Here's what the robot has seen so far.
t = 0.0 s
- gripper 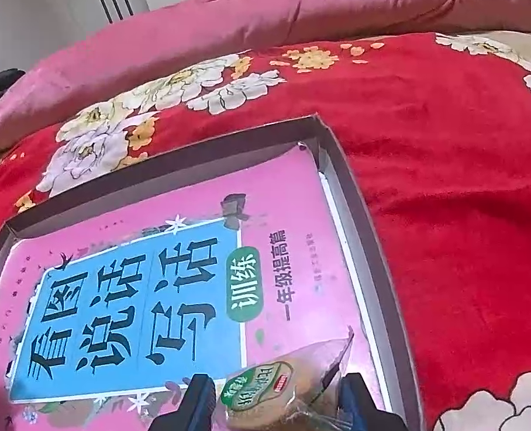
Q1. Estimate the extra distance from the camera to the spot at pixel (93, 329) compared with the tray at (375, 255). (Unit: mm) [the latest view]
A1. 38

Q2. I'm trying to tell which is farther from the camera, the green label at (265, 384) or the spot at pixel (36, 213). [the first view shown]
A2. spot at pixel (36, 213)

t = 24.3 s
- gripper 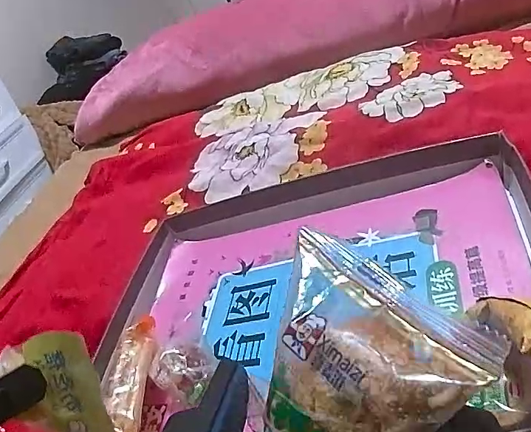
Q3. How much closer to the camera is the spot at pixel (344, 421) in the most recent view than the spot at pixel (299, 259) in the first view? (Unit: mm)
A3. 104

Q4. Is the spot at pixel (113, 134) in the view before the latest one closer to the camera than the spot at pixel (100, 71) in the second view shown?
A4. Yes

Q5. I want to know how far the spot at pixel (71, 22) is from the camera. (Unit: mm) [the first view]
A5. 2639

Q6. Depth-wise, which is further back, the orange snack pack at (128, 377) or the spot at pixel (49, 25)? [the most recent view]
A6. spot at pixel (49, 25)

